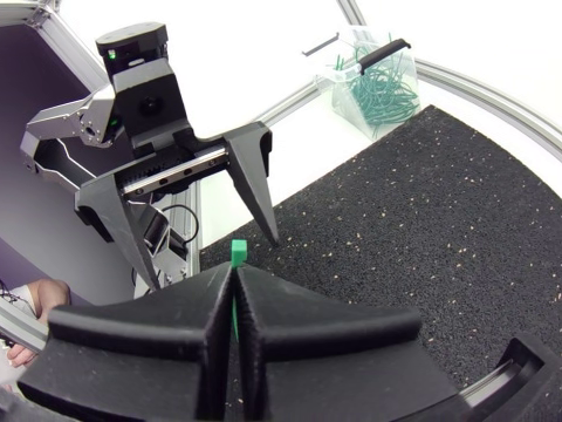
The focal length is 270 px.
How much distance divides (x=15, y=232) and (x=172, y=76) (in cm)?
147.2

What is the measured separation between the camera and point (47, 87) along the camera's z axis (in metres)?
1.363

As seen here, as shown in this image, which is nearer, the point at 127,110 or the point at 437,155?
the point at 127,110

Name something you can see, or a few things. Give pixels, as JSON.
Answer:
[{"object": "transparent bin", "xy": [377, 81]}]

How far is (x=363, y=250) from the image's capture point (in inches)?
14.44

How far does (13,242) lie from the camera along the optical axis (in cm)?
81.6

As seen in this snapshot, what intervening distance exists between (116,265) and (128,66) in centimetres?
168.8

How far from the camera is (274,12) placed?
0.603m

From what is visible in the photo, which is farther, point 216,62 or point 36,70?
point 36,70

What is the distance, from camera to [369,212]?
0.402 m

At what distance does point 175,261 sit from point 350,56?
25.41 inches

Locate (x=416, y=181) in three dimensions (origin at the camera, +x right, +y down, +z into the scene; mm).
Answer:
(220, -44, 388)

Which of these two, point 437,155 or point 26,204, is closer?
point 437,155

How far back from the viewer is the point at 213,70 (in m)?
0.673

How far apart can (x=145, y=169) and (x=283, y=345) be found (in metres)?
0.173

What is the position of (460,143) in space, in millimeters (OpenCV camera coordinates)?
(318, -108, 376)

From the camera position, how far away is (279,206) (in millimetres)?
513

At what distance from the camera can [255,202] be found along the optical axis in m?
0.162
